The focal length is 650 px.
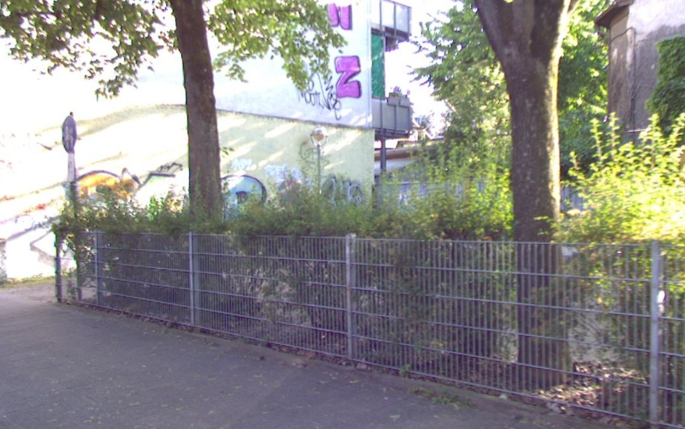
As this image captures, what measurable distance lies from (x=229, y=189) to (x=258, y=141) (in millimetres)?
10016

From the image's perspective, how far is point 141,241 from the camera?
8.13 m

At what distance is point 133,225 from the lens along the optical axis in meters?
9.37

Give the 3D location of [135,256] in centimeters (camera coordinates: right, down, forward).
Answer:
(-265, 52, 835)

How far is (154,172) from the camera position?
15436 mm

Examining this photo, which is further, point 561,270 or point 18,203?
point 18,203

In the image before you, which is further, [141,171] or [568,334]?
[141,171]

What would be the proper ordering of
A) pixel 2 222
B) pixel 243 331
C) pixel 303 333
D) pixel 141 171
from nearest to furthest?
pixel 303 333 → pixel 243 331 → pixel 2 222 → pixel 141 171

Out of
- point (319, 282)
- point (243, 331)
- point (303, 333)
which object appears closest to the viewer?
point (319, 282)

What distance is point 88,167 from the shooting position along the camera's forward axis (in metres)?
14.4

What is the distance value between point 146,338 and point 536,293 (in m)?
4.78

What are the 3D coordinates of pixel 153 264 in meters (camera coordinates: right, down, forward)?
(-2.36, 0.61, 8.15)

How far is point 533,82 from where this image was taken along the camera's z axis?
15.6 feet

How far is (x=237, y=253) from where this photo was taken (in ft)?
21.6

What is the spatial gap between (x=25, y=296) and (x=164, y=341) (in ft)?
21.4

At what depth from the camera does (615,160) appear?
175 inches

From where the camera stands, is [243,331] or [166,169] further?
[166,169]

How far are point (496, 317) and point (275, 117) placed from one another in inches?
541

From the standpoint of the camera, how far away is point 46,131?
45.3ft

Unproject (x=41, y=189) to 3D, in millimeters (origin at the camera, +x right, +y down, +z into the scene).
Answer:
(-6300, -501, 13738)

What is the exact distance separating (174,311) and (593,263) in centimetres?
518

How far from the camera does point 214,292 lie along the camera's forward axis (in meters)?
7.35

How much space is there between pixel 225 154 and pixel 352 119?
11643 millimetres
